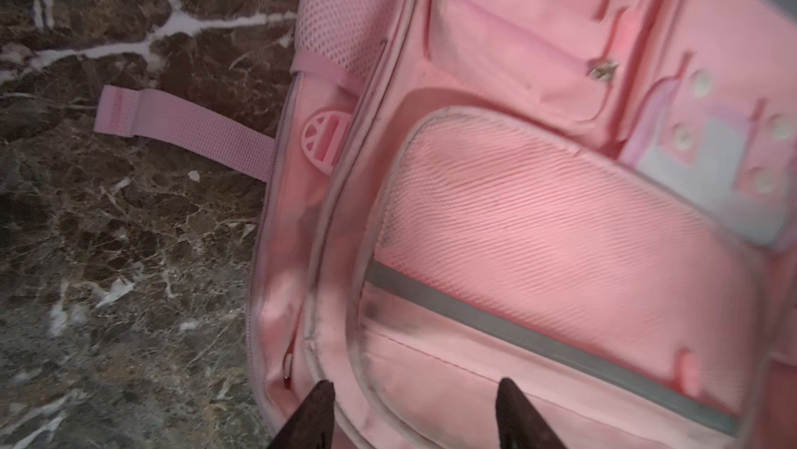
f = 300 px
Query: With pixel x increasing to the right, is the grey-silver strip's x-coordinate minus the image centre's x positive or negative?
Result: positive
Query: Which side edge of the image, right or left, would the grey-silver strip reach first if pushed sideways along the shortest route out?
Result: right
